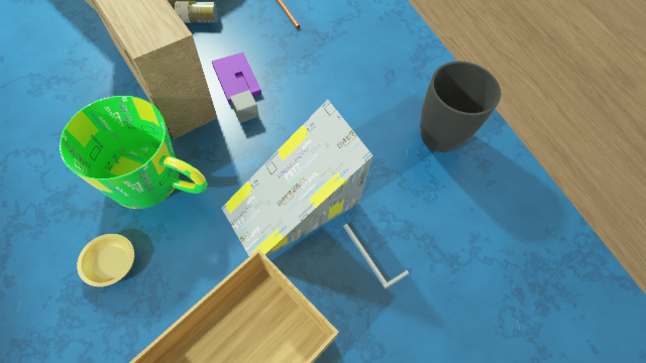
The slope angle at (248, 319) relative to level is 0 deg.
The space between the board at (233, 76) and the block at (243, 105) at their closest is 7 mm.
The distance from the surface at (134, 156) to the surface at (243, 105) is 131 mm.
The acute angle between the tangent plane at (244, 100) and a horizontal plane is 0 deg.
